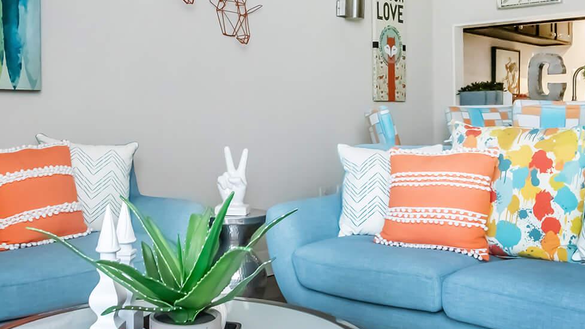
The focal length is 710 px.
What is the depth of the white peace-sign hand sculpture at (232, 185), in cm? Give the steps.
Edge pixels: (228, 147), (228, 215)
Actual span ≈ 28.8 cm
Span in the image = 215 - 147 = 68 px
Depth = focal length * actual span / span in the image = 710 * 28.8 / 68 = 300.7 cm
